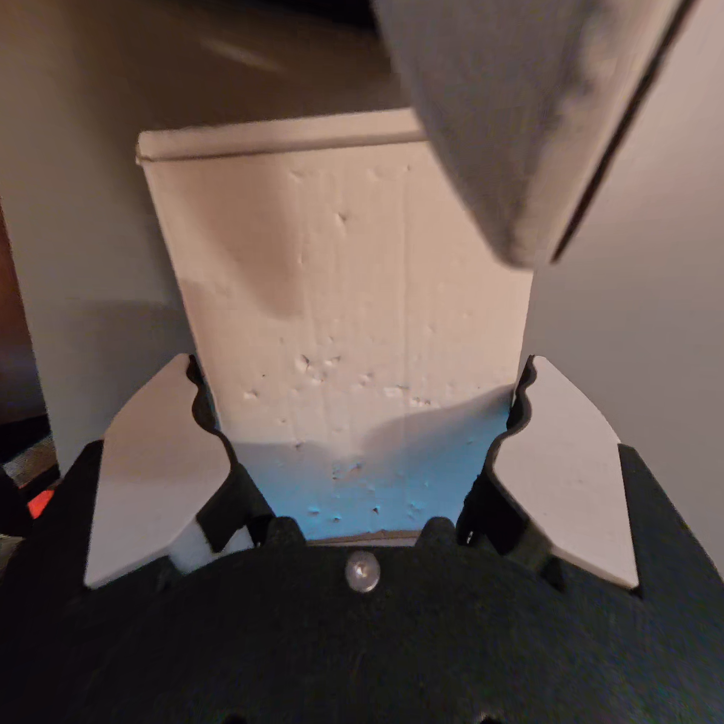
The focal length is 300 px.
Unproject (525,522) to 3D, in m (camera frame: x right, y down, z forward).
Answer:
(0.033, 0.032, 0.061)

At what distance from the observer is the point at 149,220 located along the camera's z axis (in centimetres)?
12.9

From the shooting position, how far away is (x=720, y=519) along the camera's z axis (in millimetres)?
205

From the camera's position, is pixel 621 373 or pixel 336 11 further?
pixel 621 373

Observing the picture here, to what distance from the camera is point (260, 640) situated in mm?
42

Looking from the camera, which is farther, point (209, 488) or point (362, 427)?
point (362, 427)

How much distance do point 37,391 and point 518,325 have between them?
269mm

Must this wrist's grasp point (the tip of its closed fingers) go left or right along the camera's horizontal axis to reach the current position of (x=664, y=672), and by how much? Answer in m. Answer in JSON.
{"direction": "right", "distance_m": 0.043}

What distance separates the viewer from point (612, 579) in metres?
0.053

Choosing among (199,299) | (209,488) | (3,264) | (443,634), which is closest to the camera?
(443,634)

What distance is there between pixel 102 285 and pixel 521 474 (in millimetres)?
181

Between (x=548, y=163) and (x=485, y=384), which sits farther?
(x=485, y=384)

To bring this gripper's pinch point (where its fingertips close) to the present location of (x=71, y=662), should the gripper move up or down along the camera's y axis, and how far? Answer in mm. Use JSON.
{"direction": "down", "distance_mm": 51}

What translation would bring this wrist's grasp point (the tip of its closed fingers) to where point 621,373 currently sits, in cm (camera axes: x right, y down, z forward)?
(13.8, 1.4, 1.6)

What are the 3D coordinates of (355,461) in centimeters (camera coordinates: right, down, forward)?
(-0.3, 3.8, 11.6)

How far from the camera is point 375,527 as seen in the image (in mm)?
135

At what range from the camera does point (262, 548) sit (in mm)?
53

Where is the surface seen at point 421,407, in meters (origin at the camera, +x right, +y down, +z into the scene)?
(0.021, 0.016, 0.106)

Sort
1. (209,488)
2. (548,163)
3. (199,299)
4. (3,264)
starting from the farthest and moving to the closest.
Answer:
(3,264) → (199,299) → (209,488) → (548,163)

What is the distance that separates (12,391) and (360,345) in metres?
0.219

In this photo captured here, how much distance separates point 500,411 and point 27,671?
0.119 meters

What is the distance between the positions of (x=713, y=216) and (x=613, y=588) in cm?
17.0

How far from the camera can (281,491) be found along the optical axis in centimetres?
12.2

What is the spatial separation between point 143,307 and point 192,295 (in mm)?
80

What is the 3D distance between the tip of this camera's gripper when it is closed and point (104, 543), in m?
0.109

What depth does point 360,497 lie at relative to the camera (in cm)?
12.5

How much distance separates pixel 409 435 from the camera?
0.111 m
